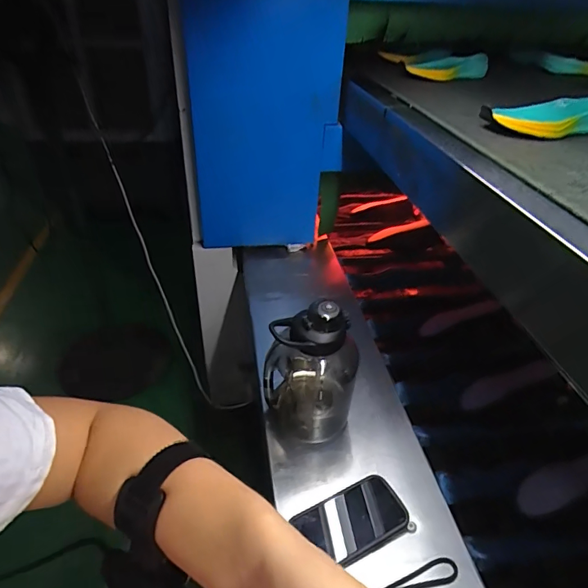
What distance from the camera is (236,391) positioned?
1.398m

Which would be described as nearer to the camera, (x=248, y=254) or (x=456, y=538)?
(x=456, y=538)

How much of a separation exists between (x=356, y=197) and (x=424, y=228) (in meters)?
0.295

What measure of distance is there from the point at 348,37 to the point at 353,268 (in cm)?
58.1

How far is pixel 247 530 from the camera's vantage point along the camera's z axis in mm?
223

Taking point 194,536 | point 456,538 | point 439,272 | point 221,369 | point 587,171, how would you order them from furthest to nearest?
point 221,369 > point 439,272 > point 456,538 > point 587,171 > point 194,536

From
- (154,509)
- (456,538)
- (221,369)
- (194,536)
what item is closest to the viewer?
(194,536)

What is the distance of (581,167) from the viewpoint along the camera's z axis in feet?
1.649

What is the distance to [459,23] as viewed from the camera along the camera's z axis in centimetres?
95.0

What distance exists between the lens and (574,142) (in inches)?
23.28

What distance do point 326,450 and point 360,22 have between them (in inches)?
32.07

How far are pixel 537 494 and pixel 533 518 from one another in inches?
1.39

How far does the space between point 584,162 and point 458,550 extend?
0.510 metres

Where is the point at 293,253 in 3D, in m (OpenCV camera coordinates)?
(-0.001, -0.107, 1.122)

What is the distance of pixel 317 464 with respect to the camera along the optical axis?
64.8 centimetres

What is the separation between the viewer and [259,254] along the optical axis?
110.3 cm

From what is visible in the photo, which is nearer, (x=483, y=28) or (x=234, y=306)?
(x=483, y=28)

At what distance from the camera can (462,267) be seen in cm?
117.0

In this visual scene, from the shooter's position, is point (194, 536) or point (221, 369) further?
point (221, 369)

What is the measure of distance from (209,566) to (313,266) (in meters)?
0.866

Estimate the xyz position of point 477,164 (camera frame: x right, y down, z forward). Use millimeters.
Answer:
(209, -147, 487)

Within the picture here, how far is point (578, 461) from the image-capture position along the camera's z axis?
66.7 centimetres

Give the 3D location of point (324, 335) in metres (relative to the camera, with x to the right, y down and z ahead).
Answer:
(0.041, 0.055, 0.571)
